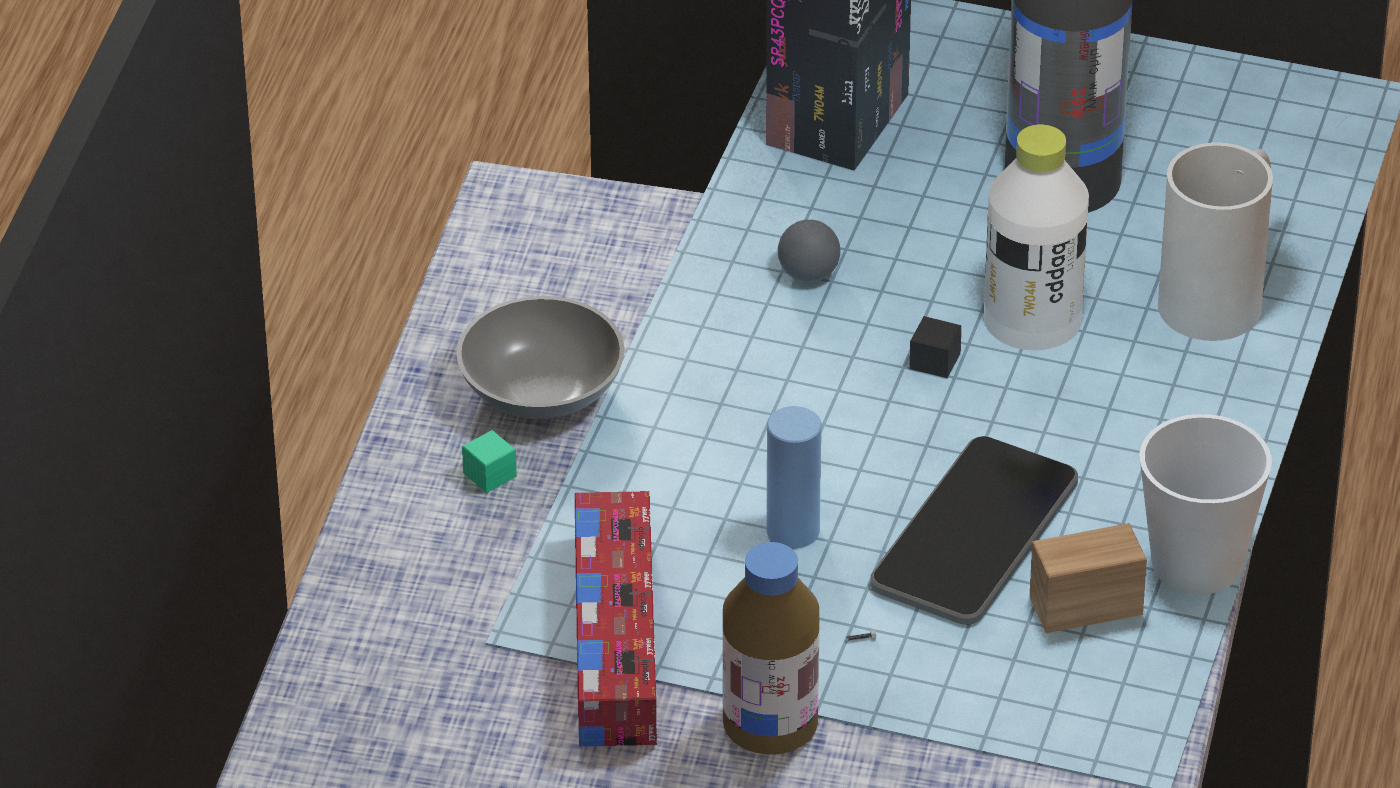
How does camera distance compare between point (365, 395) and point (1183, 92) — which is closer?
point (1183, 92)

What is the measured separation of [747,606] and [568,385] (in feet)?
1.10

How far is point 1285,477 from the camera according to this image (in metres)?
3.92

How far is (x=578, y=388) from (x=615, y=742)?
307mm

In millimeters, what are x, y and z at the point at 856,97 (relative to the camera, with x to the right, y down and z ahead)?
(101, -191, 3374)

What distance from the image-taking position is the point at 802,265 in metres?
3.31

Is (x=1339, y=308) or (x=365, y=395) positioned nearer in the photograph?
(x=1339, y=308)

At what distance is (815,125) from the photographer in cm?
340.4

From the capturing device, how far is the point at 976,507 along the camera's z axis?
3.16m

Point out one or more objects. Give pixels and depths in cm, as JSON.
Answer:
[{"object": "cube", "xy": [489, 461], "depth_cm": 317.7}, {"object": "block", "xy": [1087, 578], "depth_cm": 307.2}]

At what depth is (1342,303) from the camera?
380.2 centimetres

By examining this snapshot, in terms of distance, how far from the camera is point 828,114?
3.39 m

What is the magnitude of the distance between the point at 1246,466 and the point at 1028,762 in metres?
0.23

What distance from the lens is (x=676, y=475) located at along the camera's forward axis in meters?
3.20

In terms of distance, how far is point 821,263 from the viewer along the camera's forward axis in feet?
10.85

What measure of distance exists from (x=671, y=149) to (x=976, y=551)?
78.6 centimetres

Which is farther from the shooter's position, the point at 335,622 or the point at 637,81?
the point at 637,81

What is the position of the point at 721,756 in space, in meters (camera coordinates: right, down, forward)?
(0.012, 0.209, 3.023)
